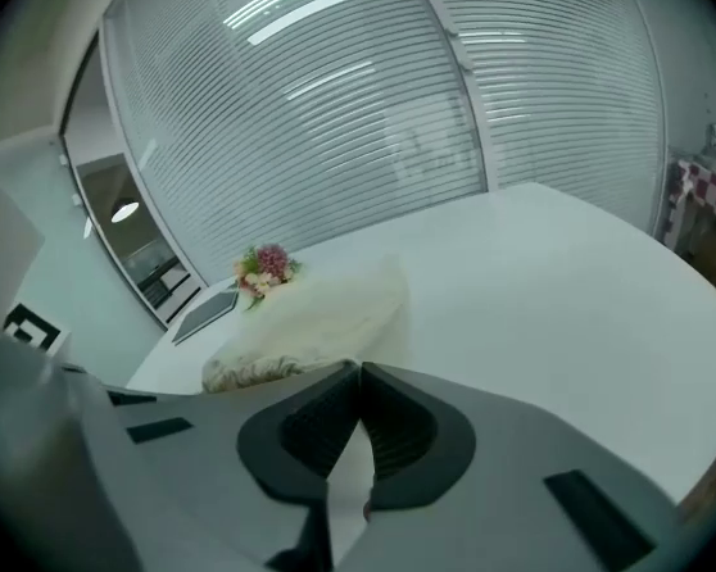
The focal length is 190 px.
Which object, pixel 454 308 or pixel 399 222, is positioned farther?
pixel 399 222

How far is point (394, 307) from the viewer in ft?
0.788

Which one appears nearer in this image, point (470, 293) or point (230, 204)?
point (470, 293)

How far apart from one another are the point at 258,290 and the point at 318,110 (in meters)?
0.443

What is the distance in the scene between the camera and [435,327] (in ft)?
0.636

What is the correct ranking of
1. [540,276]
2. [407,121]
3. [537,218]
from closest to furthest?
[540,276] < [537,218] < [407,121]

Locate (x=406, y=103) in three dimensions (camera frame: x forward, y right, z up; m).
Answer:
(0.329, 0.111, 0.423)

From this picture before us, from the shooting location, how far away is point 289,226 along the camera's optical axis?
0.545 meters

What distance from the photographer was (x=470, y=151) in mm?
376

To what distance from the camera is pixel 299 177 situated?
0.460 m

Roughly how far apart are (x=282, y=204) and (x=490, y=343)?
1.857 ft

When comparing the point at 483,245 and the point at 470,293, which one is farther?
the point at 483,245

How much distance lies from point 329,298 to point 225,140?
0.549m

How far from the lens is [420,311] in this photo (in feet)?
0.721

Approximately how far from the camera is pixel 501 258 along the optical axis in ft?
0.743

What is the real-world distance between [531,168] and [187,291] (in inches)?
99.02

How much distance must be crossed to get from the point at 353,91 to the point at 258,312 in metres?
0.535

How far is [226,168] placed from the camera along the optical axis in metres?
0.447

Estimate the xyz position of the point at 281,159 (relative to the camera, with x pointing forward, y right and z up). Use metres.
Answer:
(0.433, -0.206, 0.333)

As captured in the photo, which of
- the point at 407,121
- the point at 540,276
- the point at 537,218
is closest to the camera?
the point at 540,276

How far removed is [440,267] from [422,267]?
27 millimetres

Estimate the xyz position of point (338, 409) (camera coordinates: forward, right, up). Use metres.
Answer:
(0.088, -0.010, -0.061)

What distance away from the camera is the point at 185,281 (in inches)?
61.16
